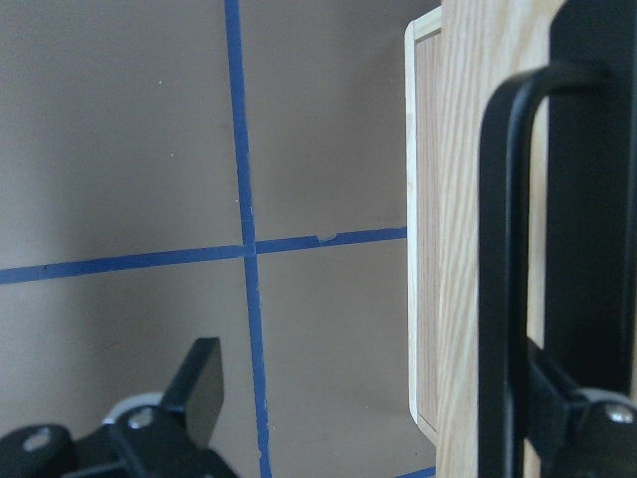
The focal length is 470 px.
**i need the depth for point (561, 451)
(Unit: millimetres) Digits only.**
84

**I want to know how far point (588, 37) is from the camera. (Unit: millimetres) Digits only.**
132

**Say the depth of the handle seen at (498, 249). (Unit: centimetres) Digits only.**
12.4

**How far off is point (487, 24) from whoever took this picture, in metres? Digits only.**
0.188

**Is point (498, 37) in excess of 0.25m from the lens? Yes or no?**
no

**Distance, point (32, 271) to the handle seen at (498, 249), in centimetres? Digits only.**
30.7

